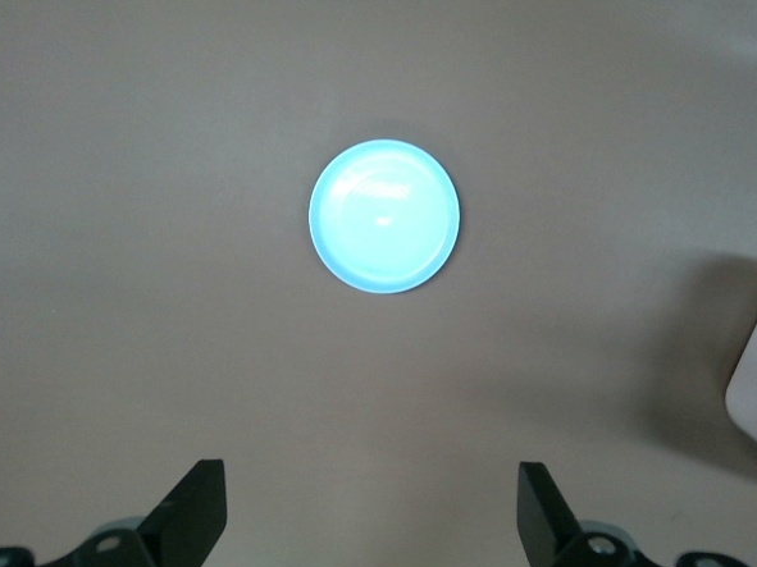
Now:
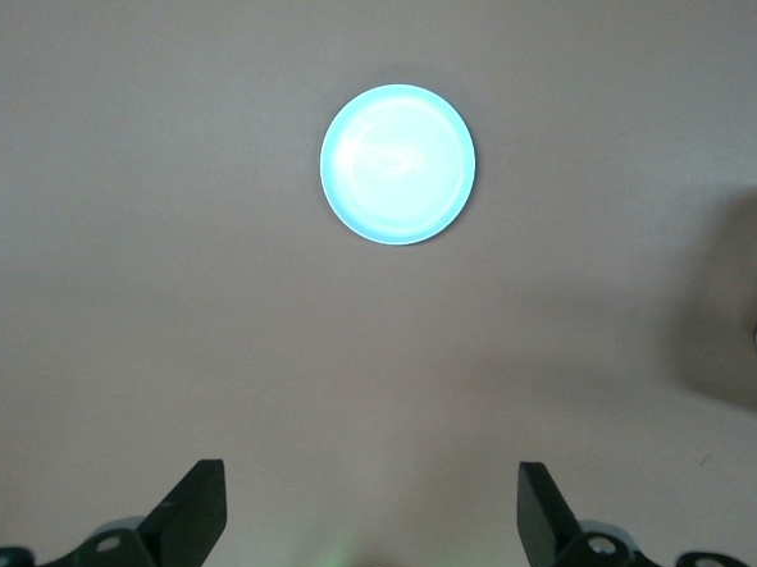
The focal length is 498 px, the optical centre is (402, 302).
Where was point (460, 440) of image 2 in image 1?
[436, 488]
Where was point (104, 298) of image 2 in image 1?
[86, 331]
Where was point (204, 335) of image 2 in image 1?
[185, 373]
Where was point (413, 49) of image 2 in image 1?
[403, 107]
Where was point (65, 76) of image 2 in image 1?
[65, 114]
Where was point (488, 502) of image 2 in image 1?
[462, 551]
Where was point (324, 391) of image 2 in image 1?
[303, 433]
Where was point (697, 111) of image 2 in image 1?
[671, 180]
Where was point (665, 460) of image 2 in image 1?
[637, 514]
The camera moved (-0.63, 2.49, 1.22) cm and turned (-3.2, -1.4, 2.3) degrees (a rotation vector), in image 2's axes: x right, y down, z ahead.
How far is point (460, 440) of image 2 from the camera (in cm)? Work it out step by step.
Same point in image 1: (436, 488)
Lens distortion: small
Corrected for the turn = (436, 488) rotated by (3.2, 1.4, -2.3) degrees = (454, 456)
Parallax in y = 456 - 440 = 16 px
Pixels from centre = 456 - 302 = 154 px
Depth = (focal length * move down - pixels from centre * move ahead) / parallax = (498 * 2.49 - 154 * 1.22) / 16 = (1240.02 - 187.88) / 16 = 1052.14 / 16 = 65.8 cm
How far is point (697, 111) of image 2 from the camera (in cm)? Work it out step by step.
Same point in image 1: (671, 180)
Lens distortion: small
Corrected for the turn = (671, 180) rotated by (3.2, 1.4, -2.3) degrees = (686, 137)
Parallax in y = 137 - 111 = 26 px
Pixels from centre = 137 - 302 = -165 px
Depth = (focal length * move down - pixels from centre * move ahead) / parallax = (498 * 2.49 - (-165) * 1.22) / 26 = (1240.02 - (-201.3)) / 26 = 1441.32 / 26 = 55.4 cm
